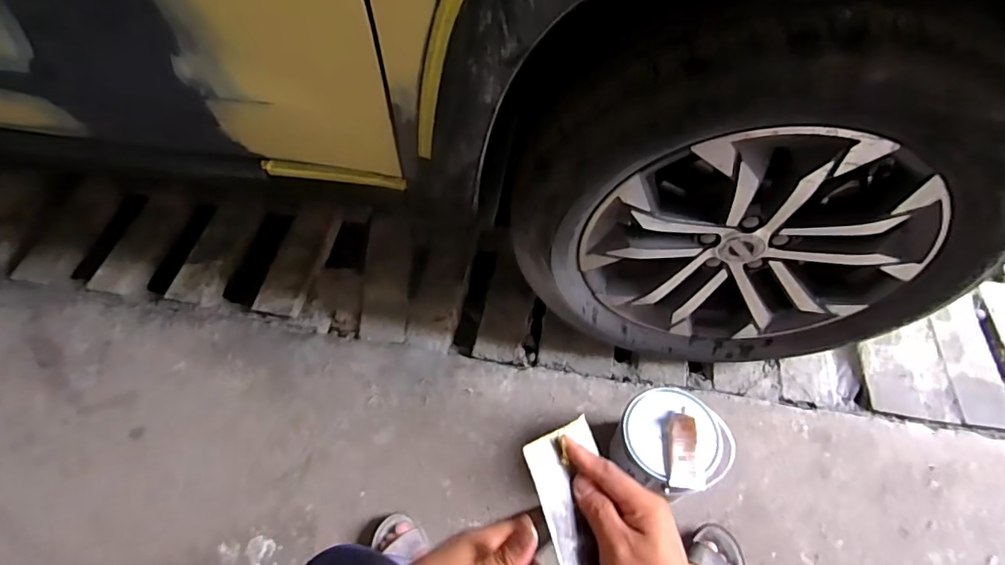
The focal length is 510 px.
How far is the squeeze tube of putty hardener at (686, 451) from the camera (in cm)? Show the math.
Edge pixels: (682, 411), (687, 490)
Physical size ≈ 12.4 cm
Size in the image = √((687 − 682)² + (490 − 411)²) = 79 px
Depth = focal length × physical size / size in the image = 510 × 12.4 / 79 = 80.1 cm
